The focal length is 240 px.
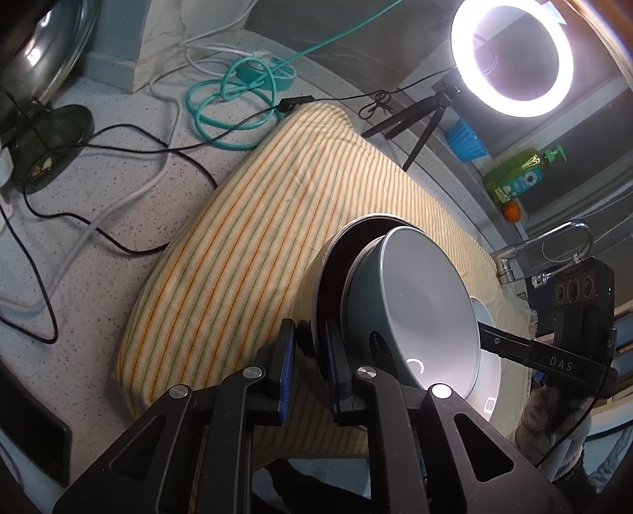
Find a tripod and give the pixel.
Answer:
(512, 55)

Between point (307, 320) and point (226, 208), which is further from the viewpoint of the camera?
point (226, 208)

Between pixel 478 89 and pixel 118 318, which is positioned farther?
pixel 478 89

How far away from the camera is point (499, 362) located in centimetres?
25.7

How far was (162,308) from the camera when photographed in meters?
0.143

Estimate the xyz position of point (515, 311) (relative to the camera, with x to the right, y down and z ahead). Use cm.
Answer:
(57.0, 13.6, 49.5)

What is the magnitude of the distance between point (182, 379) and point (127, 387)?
43 mm

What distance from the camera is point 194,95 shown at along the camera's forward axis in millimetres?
255

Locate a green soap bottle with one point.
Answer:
(518,170)

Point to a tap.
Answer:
[558, 229]

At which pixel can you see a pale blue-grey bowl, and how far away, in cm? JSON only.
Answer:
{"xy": [416, 309], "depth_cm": 15.6}

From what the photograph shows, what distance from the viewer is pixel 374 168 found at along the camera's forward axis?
12.99 inches

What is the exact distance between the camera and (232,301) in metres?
0.173

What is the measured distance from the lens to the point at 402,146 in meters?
0.484

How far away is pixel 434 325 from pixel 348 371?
0.104 metres

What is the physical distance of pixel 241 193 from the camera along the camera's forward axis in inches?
8.11

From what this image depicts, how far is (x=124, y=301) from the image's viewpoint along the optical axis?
5.98 inches

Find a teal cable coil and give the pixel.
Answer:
[237, 91]

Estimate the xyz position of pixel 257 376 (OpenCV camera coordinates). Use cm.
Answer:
(-1.9, 3.9, 7.6)

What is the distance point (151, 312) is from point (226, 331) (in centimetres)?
5.7

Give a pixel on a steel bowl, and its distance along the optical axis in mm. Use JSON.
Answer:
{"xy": [313, 277], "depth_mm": 125}

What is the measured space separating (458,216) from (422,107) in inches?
12.19

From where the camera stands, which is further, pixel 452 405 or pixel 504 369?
pixel 504 369
